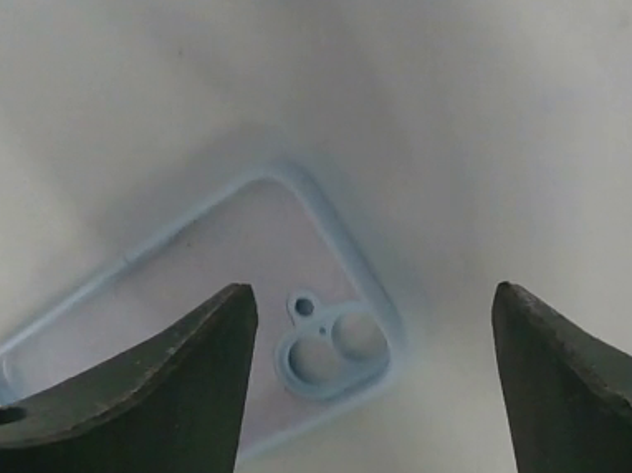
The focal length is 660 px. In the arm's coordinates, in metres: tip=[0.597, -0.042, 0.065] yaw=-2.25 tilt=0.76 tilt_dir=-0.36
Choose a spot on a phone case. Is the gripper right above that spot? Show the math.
Phone case: pixel (268, 232)
Where the gripper would land: (425, 239)
Error right in the picture ≈ -0.051 m
Error up in the picture ≈ 0.000 m
Picture right, in the arm's axes = (cos(yaw), sin(yaw)) = (cos(-2.25), sin(-2.25)) = (-0.628, -0.778)
Picture up, in the arm's axes = (-sin(yaw), cos(yaw)) = (0.778, -0.628)
Move = error right * picture right + error up * picture up = -0.051 * (-0.628, -0.778) + 0.000 * (0.778, -0.628) = (0.032, 0.040) m
Goal = tip + move = (0.597, -0.042) + (0.032, 0.040) = (0.629, -0.002) m
Length of the move = sqrt(0.032^2 + 0.040^2) = 0.051 m
Lined up (within 0.02 m)? 0.051 >= 0.02, so no
